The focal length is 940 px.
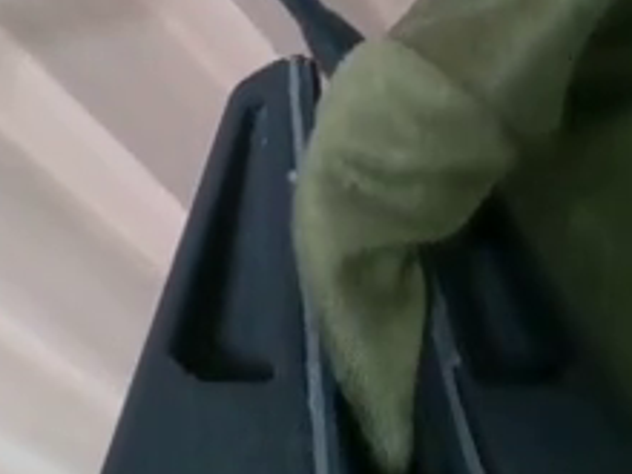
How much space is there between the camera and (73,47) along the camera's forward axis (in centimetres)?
72.5

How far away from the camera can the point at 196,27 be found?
28.52 inches

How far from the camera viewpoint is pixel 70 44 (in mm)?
723

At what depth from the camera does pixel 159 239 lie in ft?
2.84

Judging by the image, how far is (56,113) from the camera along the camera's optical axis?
29.96 inches

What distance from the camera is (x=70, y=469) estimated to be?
1059 millimetres

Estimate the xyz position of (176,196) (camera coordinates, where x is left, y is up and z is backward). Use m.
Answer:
(0.126, 0.038, -0.836)

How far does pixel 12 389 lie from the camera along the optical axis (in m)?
0.96

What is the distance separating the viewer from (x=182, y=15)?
2.345 ft

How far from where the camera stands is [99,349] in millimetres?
943

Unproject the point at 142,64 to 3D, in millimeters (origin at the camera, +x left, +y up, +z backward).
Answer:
(142, 141, -745)
